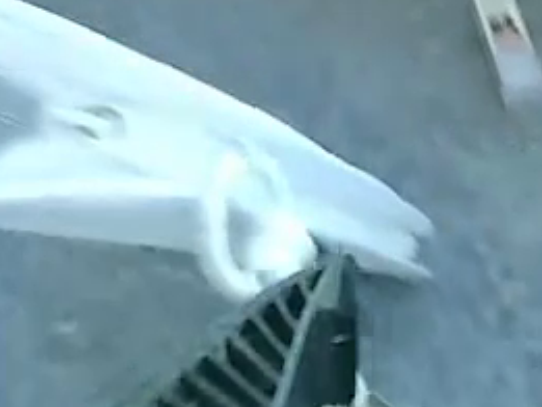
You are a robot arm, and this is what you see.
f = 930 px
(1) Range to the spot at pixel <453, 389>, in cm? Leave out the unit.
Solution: 30.0
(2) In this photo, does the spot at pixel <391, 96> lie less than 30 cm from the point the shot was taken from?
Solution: nope
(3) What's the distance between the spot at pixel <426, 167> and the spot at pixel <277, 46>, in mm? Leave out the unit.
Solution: 96
